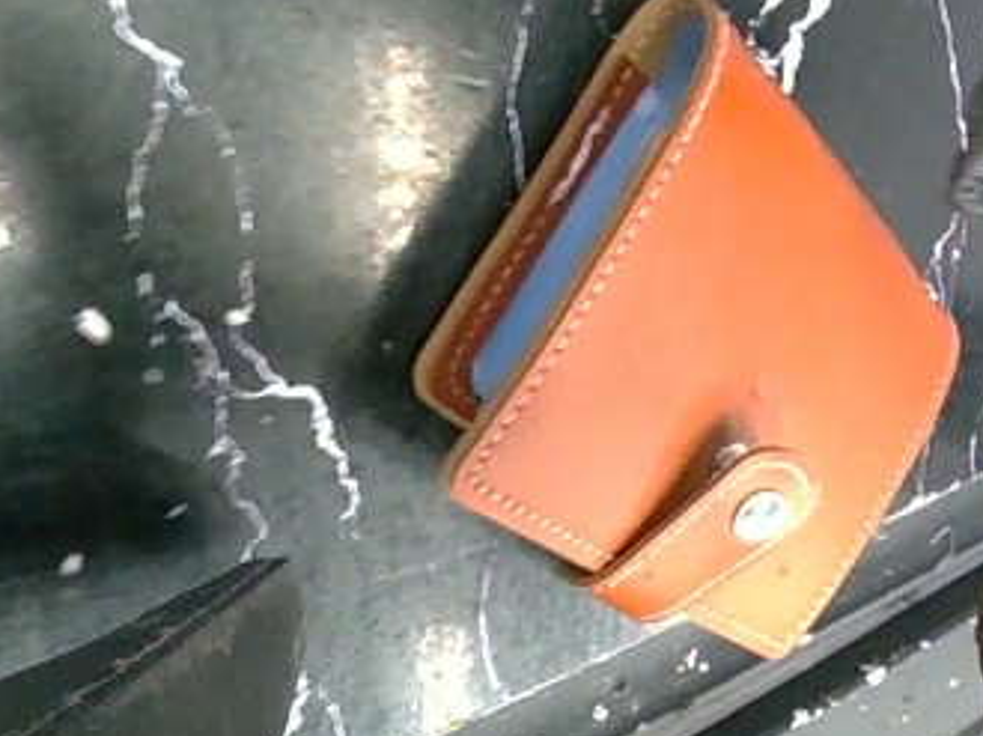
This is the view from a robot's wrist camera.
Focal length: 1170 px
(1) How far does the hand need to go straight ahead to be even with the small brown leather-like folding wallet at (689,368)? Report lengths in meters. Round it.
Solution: 0.04m
